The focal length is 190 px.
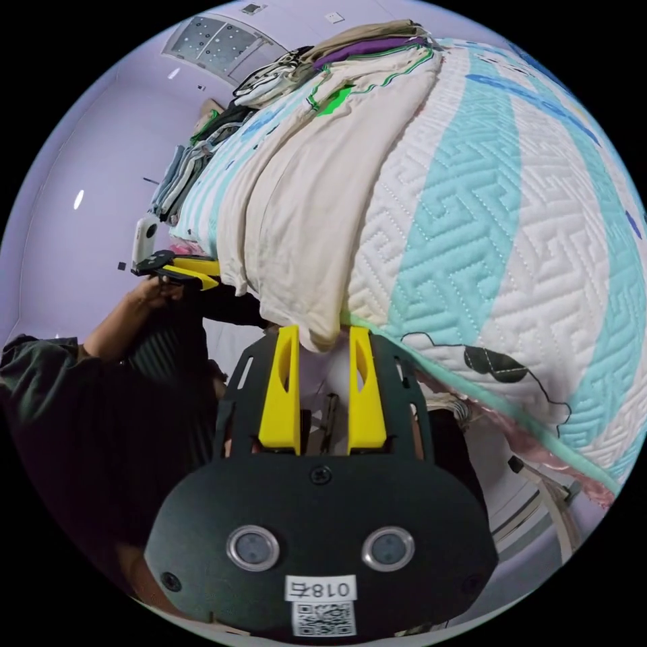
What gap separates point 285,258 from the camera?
17.2 cm

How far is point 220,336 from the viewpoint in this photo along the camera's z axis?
115.4cm

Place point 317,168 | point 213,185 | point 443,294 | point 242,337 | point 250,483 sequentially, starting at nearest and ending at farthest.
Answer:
point 250,483
point 443,294
point 317,168
point 213,185
point 242,337

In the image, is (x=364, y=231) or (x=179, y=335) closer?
(x=364, y=231)

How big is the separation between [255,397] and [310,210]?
5.72 inches

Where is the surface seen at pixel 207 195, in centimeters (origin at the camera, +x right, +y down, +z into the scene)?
(-27.6, -32.0, 33.7)

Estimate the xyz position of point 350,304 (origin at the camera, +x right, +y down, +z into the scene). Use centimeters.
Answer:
(2.2, -2.0, 14.7)

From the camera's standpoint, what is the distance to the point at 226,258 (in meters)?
0.265

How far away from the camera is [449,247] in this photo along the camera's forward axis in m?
0.086

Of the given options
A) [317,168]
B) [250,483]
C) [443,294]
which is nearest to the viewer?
[250,483]

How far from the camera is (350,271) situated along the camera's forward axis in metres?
0.136

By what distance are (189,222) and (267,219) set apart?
46.2 cm

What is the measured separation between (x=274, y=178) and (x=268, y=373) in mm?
210

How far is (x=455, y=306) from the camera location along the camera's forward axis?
0.091 meters

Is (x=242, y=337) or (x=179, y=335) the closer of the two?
(x=179, y=335)

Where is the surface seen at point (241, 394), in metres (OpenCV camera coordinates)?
(-0.035, 0.028, 0.074)

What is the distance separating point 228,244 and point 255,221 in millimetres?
80

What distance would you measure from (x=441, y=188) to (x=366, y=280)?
79 mm

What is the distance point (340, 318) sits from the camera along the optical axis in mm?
161

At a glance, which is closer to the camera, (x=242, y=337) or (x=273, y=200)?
(x=273, y=200)

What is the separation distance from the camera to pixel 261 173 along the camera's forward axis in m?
0.192

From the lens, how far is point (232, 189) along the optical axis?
23.7 cm

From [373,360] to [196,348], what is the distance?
0.410 m
